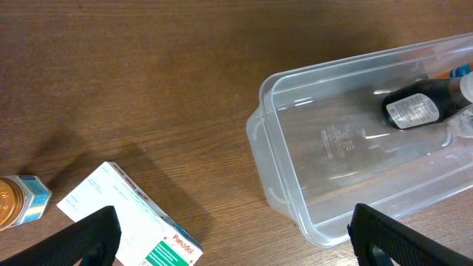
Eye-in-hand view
Q: Measure the sideways offset of the dark bottle from the jaws. Tell me briefly.
A: Approximately 20.1 centimeters right.
Q: Teleop check — nudging the hand 9.4 centimeters forward, would it still be short of the dark bottle? Write 1 for yes and 0 for no.
A: 1
Q: Distance the end effector must still advance to come level with the container at (x=25, y=194)? Tell me briefly.
A: About 7.3 centimeters.
Q: How far must I translate sideways so my jaws align with the container at (x=25, y=194)? Tell me briefly.
A: About 16.3 centimeters left.
